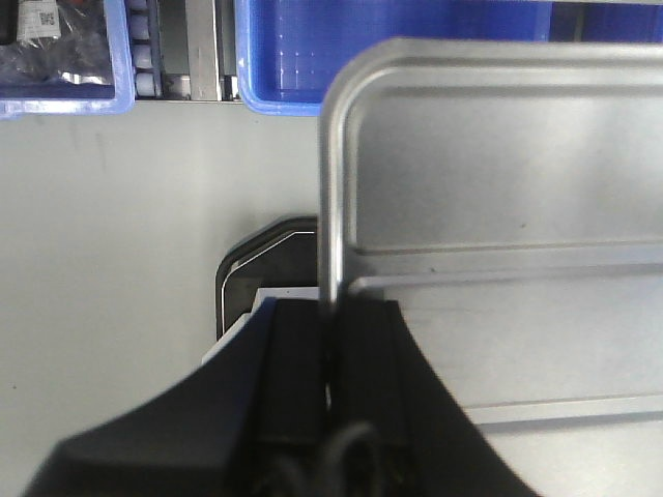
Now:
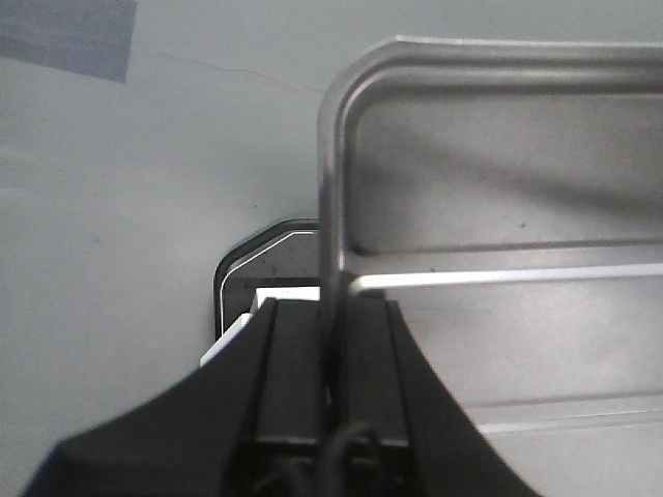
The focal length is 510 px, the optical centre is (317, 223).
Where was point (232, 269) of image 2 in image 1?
[233, 269]
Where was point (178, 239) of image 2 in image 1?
[180, 239]
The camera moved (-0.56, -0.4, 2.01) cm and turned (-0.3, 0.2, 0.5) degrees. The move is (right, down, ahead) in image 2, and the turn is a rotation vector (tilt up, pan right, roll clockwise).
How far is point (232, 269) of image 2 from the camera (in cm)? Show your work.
Same point in image 1: (233, 269)
Lens distortion: small
Without the rotation = (233, 269) rotated by (0.3, -0.2, -0.5) degrees = (232, 267)
Disparity in y = 267 - 269 = -2 px, too small to triangulate
Depth ≈ 81.6 cm
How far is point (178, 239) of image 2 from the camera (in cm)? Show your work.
Same point in image 1: (180, 239)
Lens distortion: small
Without the rotation = (180, 239) rotated by (0.3, -0.2, -0.5) degrees = (178, 238)
Disparity in y = 238 - 239 = -1 px, too small to triangulate
Depth ≈ 95.2 cm
